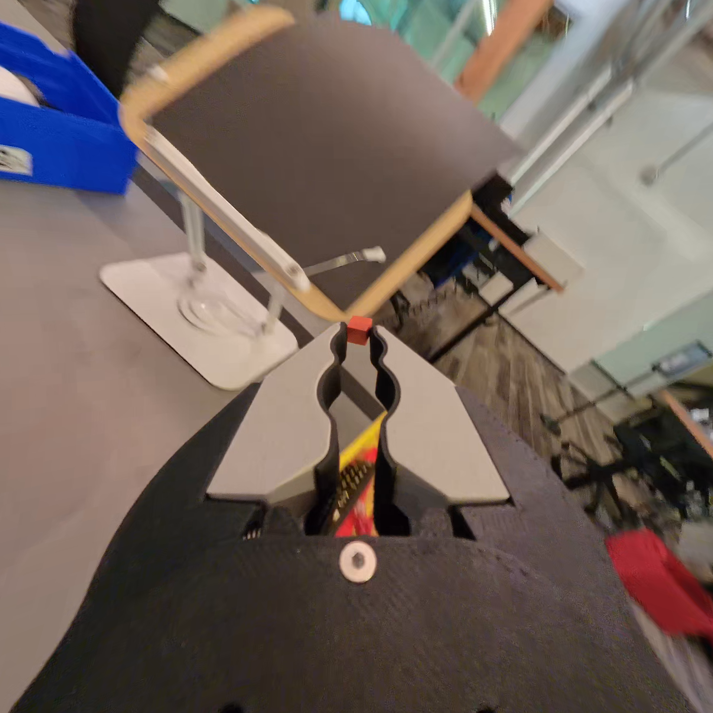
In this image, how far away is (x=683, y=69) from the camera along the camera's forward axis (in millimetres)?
2817

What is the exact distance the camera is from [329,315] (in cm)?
29.8

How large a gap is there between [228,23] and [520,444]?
500 mm

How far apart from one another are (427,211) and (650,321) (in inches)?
189.43

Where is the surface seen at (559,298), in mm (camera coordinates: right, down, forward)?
(2657, -764, 3909)

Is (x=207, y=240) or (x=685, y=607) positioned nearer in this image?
(x=207, y=240)

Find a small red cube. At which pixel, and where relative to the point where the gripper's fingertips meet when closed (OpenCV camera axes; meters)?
(359, 330), offset (0.001, 0.003, -0.018)

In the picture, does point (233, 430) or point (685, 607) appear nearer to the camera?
point (233, 430)

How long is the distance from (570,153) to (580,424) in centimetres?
296.7

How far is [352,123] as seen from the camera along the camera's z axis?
0.329 meters

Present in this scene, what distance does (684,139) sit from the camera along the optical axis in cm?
297.8

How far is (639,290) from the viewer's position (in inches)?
139.78

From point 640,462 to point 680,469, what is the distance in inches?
25.14

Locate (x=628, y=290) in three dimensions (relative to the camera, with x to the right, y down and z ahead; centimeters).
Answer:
(327.2, -78.9, 359.9)

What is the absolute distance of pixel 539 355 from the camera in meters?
4.241

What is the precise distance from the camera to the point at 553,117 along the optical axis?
3276 mm

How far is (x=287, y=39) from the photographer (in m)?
0.335

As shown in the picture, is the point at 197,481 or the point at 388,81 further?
the point at 388,81
